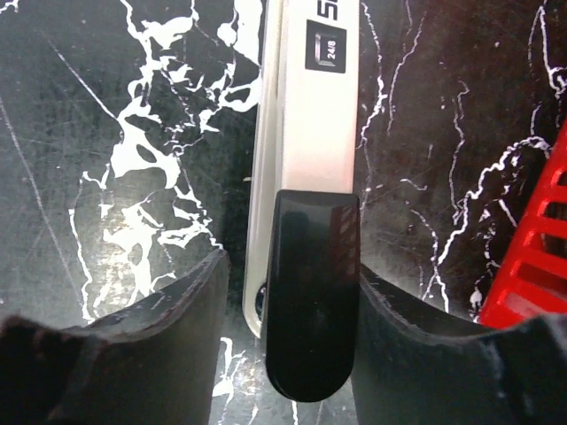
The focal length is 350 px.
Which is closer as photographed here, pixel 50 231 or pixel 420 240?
pixel 50 231

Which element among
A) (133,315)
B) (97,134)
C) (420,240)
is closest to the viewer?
(133,315)

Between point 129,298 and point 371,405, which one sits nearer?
point 371,405

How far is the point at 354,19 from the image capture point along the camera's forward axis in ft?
0.373

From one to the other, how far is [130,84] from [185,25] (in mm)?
33

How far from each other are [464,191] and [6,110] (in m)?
0.199

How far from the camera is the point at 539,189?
0.153 meters

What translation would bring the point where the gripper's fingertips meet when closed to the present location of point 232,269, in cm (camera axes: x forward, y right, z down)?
(0.5, -2.2, 0.4)

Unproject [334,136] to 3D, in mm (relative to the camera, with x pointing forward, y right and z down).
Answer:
(111, 15, -26)

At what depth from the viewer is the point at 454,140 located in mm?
160

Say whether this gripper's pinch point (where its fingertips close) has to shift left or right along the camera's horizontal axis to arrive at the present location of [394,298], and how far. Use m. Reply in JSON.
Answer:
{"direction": "right", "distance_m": 0.031}

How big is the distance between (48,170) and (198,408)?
0.370 feet

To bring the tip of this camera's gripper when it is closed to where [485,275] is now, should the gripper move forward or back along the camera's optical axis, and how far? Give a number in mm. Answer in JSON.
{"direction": "forward", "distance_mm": 23}

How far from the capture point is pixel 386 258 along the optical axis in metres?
0.164

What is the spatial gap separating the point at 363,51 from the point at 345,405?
0.167m

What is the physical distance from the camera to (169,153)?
145 mm

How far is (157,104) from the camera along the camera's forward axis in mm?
141

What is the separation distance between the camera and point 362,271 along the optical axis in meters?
0.117

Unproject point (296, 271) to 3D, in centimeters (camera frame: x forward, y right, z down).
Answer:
(10.4, 0.3, 1.6)

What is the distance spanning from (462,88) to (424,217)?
0.061 m

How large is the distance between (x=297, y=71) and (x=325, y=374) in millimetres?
96

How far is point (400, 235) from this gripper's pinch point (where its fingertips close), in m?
0.058

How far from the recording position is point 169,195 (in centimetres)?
14.7

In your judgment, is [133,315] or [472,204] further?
[472,204]

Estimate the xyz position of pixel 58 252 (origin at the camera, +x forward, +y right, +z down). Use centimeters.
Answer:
(14.4, -9.6, 1.5)

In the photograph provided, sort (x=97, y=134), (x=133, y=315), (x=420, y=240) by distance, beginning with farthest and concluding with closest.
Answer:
(x=420, y=240) → (x=97, y=134) → (x=133, y=315)

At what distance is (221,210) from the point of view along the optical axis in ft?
0.494
